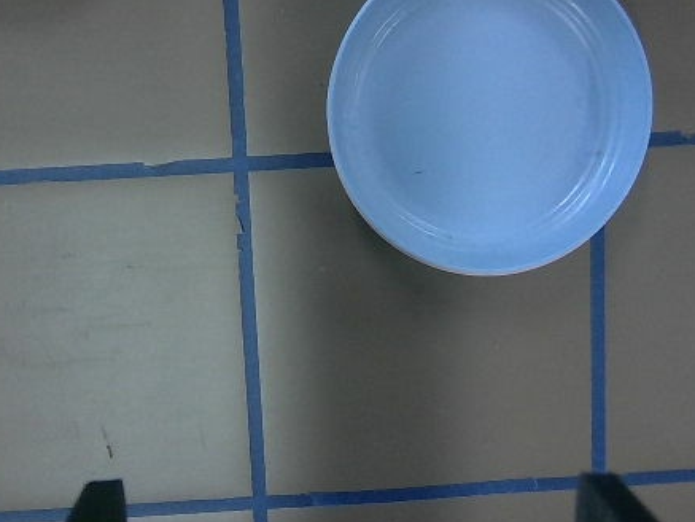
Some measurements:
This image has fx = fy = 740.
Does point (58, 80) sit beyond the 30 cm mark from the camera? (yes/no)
yes
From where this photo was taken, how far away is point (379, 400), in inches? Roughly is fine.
About 21 in.
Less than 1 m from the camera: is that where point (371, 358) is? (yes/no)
yes
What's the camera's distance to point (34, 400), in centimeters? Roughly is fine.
The camera is 50 cm from point (34, 400).
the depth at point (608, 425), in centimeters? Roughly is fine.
Point (608, 425) sits about 54 cm away.
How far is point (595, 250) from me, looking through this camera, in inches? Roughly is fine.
Estimated at 20 in.
